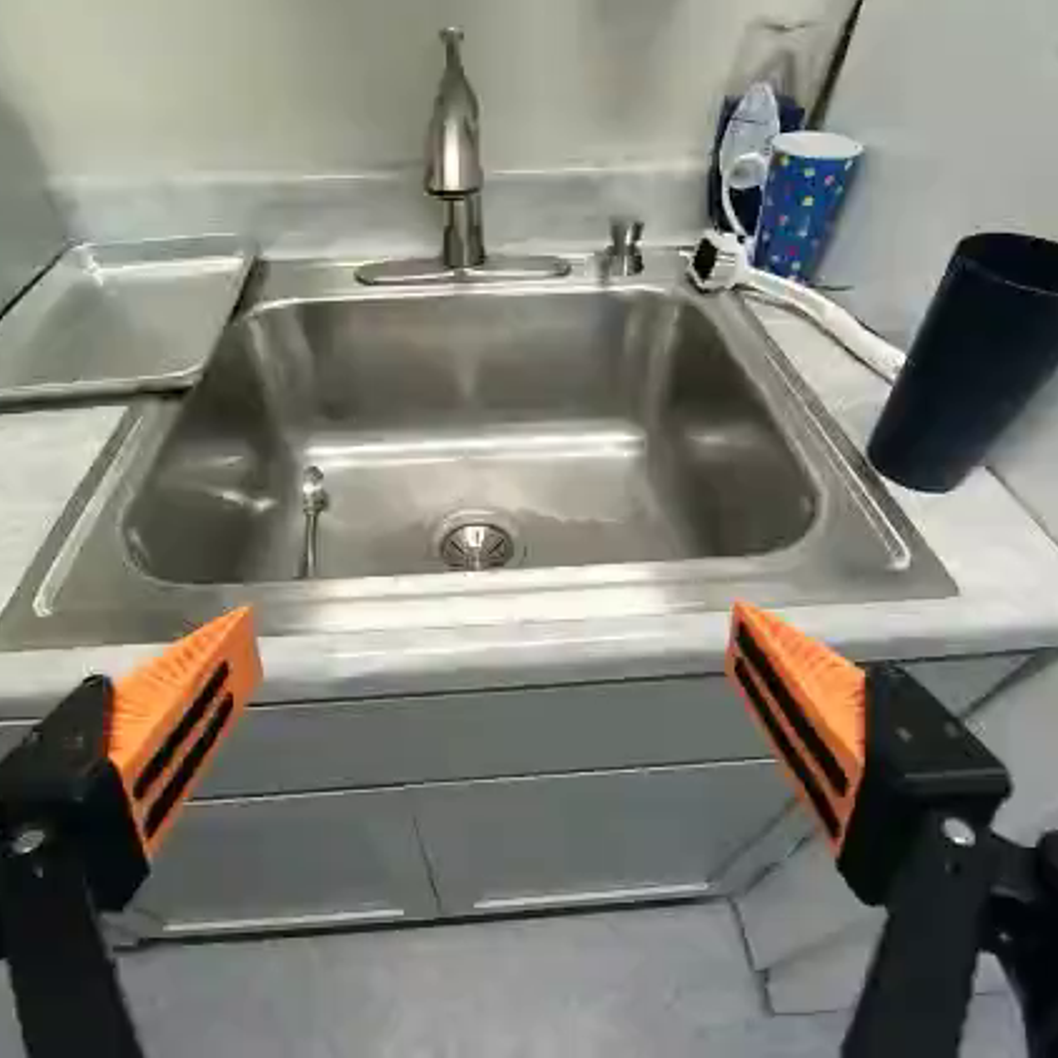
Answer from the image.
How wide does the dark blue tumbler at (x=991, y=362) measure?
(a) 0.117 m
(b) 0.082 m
b
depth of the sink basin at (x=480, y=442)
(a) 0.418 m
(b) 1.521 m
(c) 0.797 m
c
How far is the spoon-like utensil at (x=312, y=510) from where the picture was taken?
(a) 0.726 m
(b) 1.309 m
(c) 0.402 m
a
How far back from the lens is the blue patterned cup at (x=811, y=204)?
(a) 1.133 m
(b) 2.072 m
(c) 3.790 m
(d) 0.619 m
d
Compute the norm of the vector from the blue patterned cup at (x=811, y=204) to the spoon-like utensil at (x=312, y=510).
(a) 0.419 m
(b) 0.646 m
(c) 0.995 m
b
